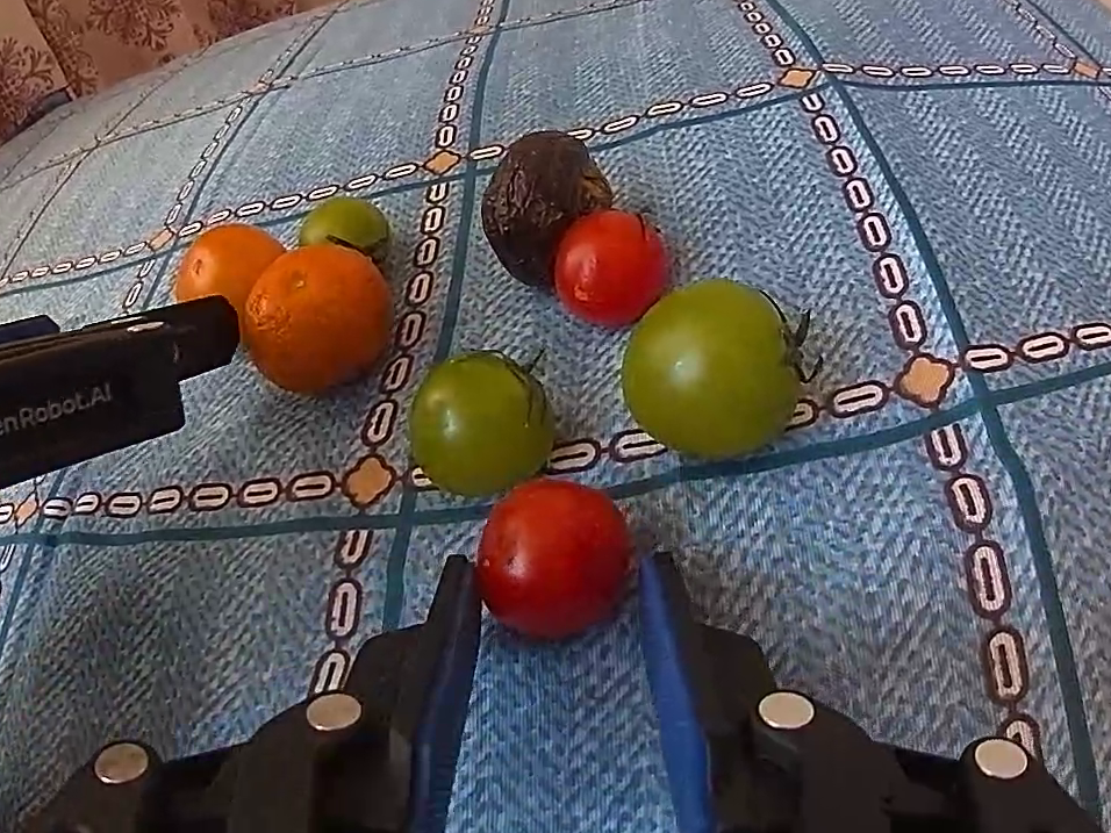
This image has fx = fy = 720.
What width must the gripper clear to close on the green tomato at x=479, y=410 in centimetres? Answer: 3 centimetres, roughly.
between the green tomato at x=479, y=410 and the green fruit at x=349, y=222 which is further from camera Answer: The green fruit is the farther one.
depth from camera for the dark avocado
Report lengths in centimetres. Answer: 17 centimetres from the camera.
